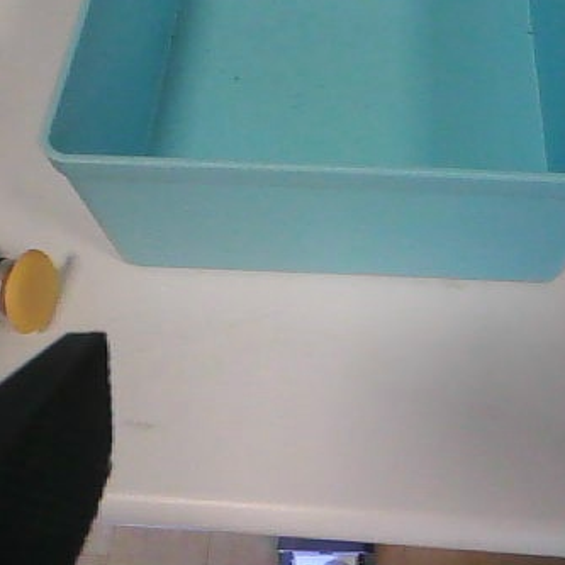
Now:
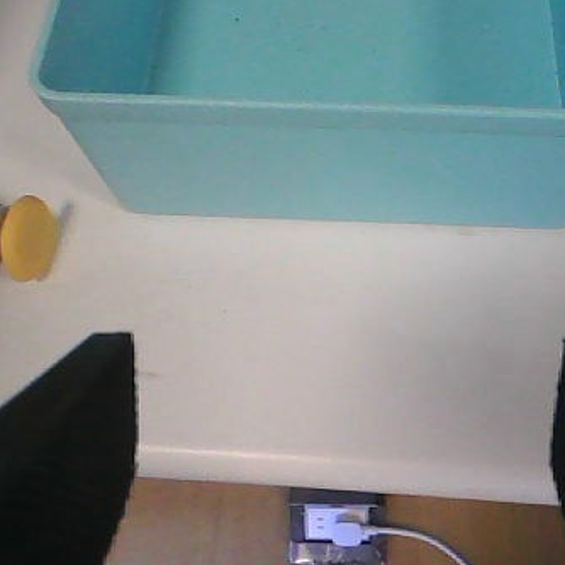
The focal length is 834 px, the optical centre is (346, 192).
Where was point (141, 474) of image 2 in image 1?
[138, 523]
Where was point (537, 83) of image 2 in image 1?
[523, 142]
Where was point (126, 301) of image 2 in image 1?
[124, 351]
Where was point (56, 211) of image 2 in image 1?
[60, 264]
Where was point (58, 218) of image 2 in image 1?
[61, 271]
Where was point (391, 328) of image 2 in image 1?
[382, 380]
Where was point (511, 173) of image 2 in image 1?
[498, 232]
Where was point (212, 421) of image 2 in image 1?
[208, 472]
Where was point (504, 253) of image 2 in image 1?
[492, 307]
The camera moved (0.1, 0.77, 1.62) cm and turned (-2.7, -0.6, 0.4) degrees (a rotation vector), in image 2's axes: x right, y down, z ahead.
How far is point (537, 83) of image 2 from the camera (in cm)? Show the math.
In image 1: (523, 142)
Lens distortion: small
With the camera's turn undone = (523, 142) rotated by (2.7, 0.6, -0.4) degrees = (532, 101)
Parallax in y = 101 - 83 = 18 px
Pixels from centre = 101 - 192 = -91 px
Depth = (focal length · move down - pixels from centre · move ahead) / parallax = (834 · 0.77 - (-91) · 1.62) / 18 = (642.18 - (-147.42)) / 18 = 789.6 / 18 = 43.9 cm
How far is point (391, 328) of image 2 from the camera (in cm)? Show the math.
In image 1: (382, 380)
Lens distortion: small
With the camera's turn undone = (382, 380) rotated by (2.7, 0.6, -0.4) degrees = (392, 339)
Parallax in y = 339 - 328 = 11 px
Pixels from centre = 339 - 192 = 147 px
Depth = (focal length · move down - pixels from centre · move ahead) / parallax = (834 · 0.77 - 147 · 1.62) / 11 = (642.18 - 238.14) / 11 = 404.04 / 11 = 36.7 cm
